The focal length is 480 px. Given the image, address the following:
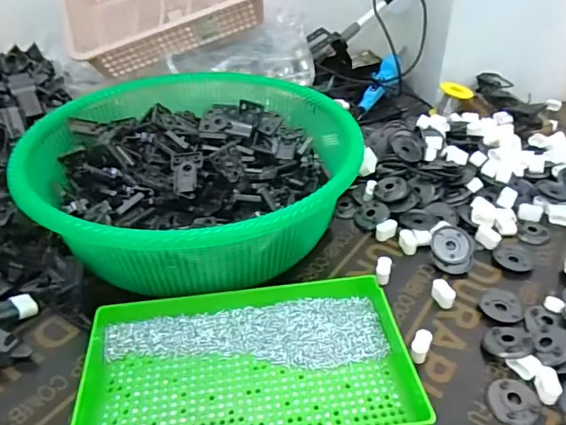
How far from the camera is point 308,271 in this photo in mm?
506

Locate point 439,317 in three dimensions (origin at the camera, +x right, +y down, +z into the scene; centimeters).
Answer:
(14.9, 10.0, 45.2)

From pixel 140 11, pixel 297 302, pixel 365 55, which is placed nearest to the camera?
pixel 297 302

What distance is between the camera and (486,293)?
0.467m

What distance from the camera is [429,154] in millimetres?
606

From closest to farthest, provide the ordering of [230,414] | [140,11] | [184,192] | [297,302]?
[230,414], [297,302], [184,192], [140,11]

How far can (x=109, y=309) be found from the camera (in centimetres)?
41.9

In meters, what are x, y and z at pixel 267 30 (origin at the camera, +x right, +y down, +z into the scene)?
(-0.023, -0.269, 0.722)

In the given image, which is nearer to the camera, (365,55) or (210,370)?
(210,370)

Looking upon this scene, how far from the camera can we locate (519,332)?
1.374 feet

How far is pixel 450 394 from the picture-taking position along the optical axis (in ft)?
1.268

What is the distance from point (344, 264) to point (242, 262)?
0.139 m

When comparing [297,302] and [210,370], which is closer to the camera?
[210,370]

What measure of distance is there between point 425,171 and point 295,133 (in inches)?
6.63

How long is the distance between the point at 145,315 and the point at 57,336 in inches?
3.38

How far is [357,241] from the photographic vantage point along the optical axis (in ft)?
1.792

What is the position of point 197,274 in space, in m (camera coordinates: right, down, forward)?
(-0.072, 0.052, 0.414)

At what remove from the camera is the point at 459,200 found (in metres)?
0.579

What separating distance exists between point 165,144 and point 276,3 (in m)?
0.300

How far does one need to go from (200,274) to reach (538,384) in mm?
294

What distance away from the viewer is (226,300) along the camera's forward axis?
453 mm

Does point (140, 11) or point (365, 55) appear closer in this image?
point (140, 11)

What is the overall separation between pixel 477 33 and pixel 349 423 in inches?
26.76
